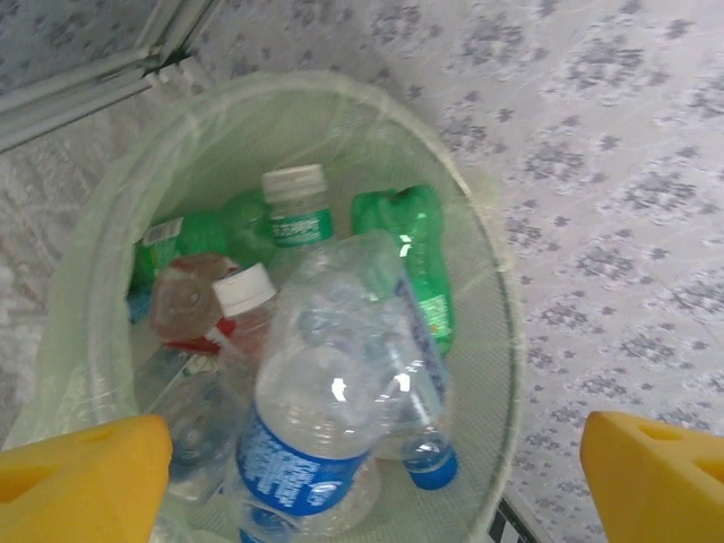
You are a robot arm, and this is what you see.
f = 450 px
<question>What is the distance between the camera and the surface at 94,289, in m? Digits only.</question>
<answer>0.138</answer>
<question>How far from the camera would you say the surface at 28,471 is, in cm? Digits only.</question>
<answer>7.1</answer>
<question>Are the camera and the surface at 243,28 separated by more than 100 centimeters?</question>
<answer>No</answer>
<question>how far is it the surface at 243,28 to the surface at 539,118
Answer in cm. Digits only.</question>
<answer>31.7</answer>
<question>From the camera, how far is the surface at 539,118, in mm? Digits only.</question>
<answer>374</answer>
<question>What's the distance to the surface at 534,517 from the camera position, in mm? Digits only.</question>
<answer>802</answer>
